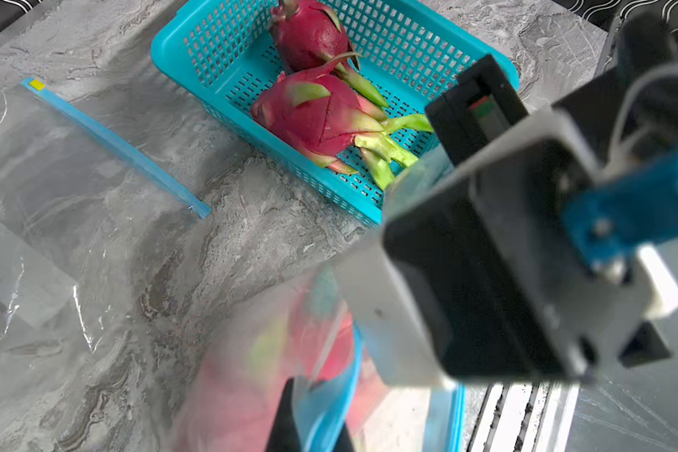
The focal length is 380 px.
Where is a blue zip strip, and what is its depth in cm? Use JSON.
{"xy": [121, 148], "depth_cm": 45.6}
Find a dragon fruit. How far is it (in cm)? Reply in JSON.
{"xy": [310, 108], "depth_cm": 40.1}
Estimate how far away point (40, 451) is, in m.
0.34
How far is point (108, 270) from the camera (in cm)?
40.6
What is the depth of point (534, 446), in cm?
39.5
